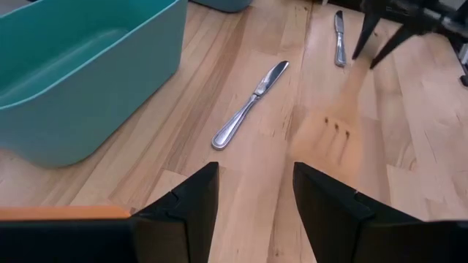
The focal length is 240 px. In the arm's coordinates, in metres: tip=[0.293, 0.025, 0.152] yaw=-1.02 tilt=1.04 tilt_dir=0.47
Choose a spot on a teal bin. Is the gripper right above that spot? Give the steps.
Teal bin: pixel (95, 75)
Going straight down, the gripper lands at: (224, 252)
Offset right in the image ≈ -0.125 m
Offset up in the image ≈ 0.110 m
Image right, in the arm's axes = (cos(yaw), sin(yaw)) = (cos(-1.02), sin(-1.02)) = (0.523, -0.852)
Image up, in the arm's axes = (-sin(yaw), cos(yaw)) = (0.852, 0.523)
Move = offset right * image right + offset up * image up = -0.125 * (0.523, -0.852) + 0.110 * (0.852, 0.523) = (0.028, 0.164) m
Goal = tip + move = (0.293, 0.025) + (0.028, 0.164) = (0.321, 0.189) m
Length of the move = sqrt(0.028^2 + 0.164^2) = 0.166 m
Lined up (within 0.02 m)? 0.166 >= 0.02, so no
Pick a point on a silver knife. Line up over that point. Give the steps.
Silver knife: pixel (221, 139)
Going straight down, the gripper lands at: (224, 252)
Offset right in the image ≈ -0.009 m
Offset up in the image ≈ 0.127 m
Image right, in the arm's axes = (cos(yaw), sin(yaw)) = (cos(-1.02), sin(-1.02)) = (0.523, -0.852)
Image up, in the arm's axes = (-sin(yaw), cos(yaw)) = (0.852, 0.523)
Move = offset right * image right + offset up * image up = -0.009 * (0.523, -0.852) + 0.127 * (0.852, 0.523) = (0.103, 0.074) m
Goal = tip + move = (0.293, 0.025) + (0.103, 0.074) = (0.396, 0.099) m
Length of the move = sqrt(0.103^2 + 0.074^2) = 0.127 m
Lined up before moving (within 0.02 m)? 0.127 >= 0.02, so no
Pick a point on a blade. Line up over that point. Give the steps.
Blade: pixel (268, 80)
Going straight down, the gripper lands at: (224, 252)
Offset right in the image ≈ 0.060 m
Offset up in the image ≈ 0.245 m
Image right, in the arm's axes = (cos(yaw), sin(yaw)) = (cos(-1.02), sin(-1.02)) = (0.523, -0.852)
Image up, in the arm's axes = (-sin(yaw), cos(yaw)) = (0.852, 0.523)
Move = offset right * image right + offset up * image up = 0.060 * (0.523, -0.852) + 0.245 * (0.852, 0.523) = (0.240, 0.077) m
Goal = tip + move = (0.293, 0.025) + (0.240, 0.077) = (0.533, 0.102) m
Length of the move = sqrt(0.240^2 + 0.077^2) = 0.252 m
Lined up before moving (within 0.02 m)? 0.252 >= 0.02, so no
